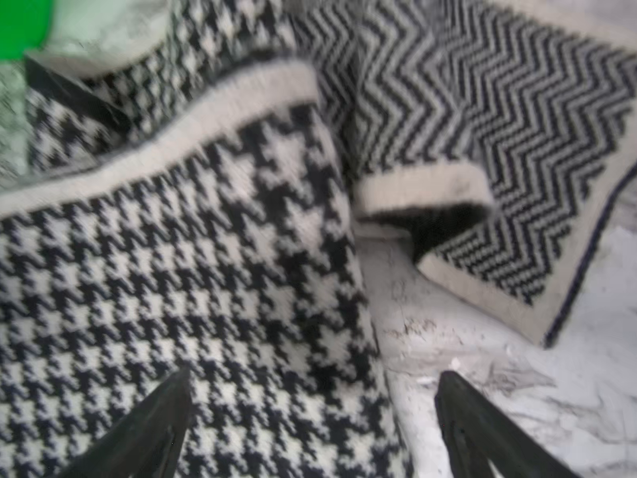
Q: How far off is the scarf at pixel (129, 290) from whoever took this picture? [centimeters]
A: 16.2 centimeters.
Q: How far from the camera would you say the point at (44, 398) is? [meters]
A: 0.175 meters.
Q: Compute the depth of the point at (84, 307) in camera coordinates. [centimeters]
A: 16.9 centimeters.
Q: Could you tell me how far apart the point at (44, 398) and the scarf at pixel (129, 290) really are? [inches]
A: 4.0 inches.
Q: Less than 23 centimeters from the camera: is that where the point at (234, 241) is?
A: Yep.
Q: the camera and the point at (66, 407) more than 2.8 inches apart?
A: Yep.
